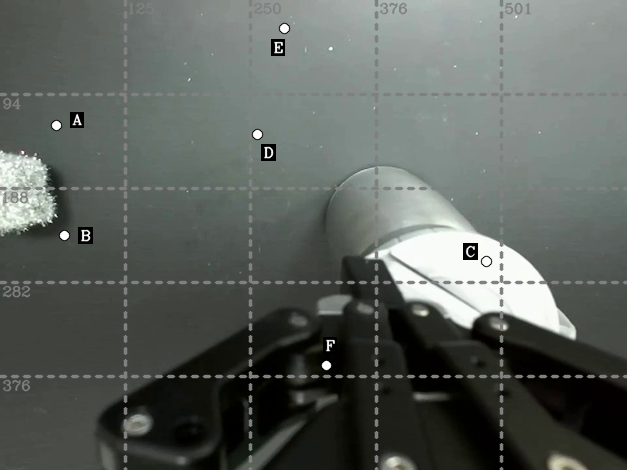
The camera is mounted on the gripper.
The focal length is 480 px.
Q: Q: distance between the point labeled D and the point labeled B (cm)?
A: About 20.7 centimetres, straight-line.
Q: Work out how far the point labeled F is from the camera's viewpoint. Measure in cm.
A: 12.5 centimetres from the camera.
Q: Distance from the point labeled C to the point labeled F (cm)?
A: They're about 9.1 centimetres apart.
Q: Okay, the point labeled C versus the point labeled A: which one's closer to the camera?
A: The point labeled C is in front.
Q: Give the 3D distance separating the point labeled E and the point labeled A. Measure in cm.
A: Approximately 21.7 centimetres.
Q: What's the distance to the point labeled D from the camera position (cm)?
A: The point labeled D sits about 41.0 centimetres away.
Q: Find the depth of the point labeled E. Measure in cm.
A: About 38.9 centimetres.
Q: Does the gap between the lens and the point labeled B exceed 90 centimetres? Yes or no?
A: No.
